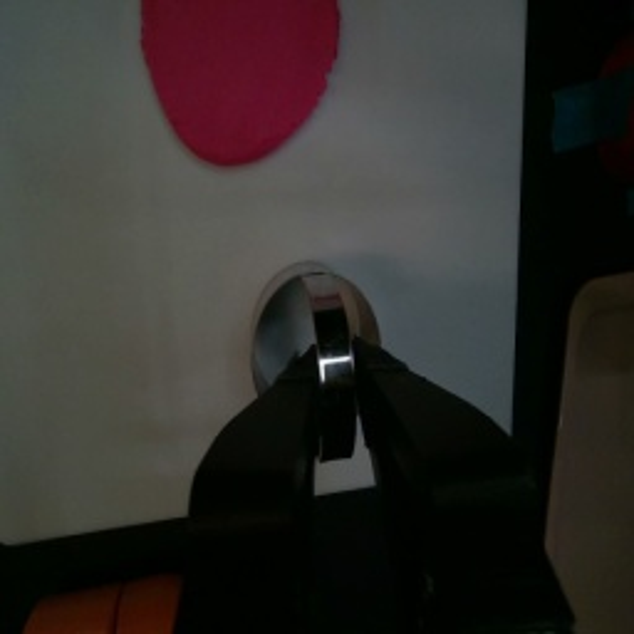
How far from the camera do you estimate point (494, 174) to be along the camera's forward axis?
8.47 inches

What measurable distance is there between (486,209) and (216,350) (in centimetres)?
16.0

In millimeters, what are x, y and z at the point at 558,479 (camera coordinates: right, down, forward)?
(146, 73, 230)

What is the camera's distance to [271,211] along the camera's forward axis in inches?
8.04

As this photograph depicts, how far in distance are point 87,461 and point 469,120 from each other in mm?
246

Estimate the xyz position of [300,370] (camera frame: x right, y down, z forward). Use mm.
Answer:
(-4, 12, 118)

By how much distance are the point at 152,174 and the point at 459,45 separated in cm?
17.0

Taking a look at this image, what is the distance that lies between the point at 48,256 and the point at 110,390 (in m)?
0.057

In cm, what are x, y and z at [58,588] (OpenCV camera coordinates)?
(-13.8, 10.9, 20.7)

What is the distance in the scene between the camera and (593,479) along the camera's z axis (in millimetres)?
235

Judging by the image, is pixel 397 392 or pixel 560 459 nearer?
pixel 397 392

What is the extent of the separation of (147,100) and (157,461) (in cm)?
13.9

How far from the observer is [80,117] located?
183mm

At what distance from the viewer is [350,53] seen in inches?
7.83

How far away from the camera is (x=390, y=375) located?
0.110 meters

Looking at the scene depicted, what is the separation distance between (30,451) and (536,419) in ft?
0.917

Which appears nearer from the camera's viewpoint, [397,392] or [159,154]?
[397,392]

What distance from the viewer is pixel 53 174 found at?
18.4 cm

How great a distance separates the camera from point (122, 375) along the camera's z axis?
0.654 feet

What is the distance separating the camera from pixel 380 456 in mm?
116

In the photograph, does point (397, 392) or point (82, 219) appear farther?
point (82, 219)
